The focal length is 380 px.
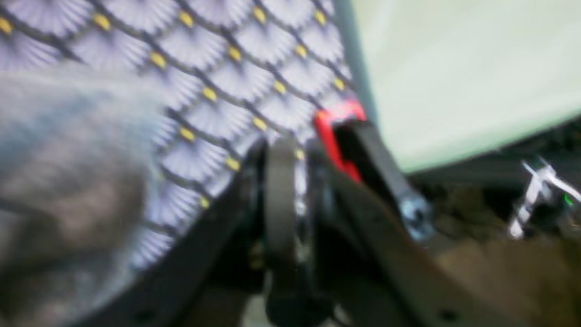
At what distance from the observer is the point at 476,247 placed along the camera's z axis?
1275 millimetres

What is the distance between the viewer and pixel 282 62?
21.4 centimetres

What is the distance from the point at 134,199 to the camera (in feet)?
0.498

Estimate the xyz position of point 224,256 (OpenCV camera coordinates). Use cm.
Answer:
(-1.3, 1.9, 7.5)

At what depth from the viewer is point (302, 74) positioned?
0.717ft

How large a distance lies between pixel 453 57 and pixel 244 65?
6.16 inches

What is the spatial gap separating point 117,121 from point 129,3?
0.075 metres

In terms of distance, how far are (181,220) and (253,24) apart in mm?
111

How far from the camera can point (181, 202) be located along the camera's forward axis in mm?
194

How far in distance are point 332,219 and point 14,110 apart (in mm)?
121

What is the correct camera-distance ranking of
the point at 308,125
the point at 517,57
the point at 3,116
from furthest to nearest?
the point at 517,57 > the point at 308,125 > the point at 3,116

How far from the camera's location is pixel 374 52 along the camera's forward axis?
0.242m

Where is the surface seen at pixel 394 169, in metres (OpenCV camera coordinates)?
(0.058, 0.004, 0.206)

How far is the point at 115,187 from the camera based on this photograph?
5.84 inches

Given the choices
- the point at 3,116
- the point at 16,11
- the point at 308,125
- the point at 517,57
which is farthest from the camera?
the point at 517,57

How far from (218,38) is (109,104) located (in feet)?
0.252

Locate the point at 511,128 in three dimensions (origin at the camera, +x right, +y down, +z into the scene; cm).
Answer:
(17.5, -2.8, 29.5)

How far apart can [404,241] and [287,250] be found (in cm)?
3.0

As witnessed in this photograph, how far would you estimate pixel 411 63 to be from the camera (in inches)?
10.03

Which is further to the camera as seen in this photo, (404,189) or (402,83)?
(402,83)

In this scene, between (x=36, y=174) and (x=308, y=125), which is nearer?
(x=36, y=174)

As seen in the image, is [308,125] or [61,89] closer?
[61,89]

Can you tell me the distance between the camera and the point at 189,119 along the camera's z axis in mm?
196
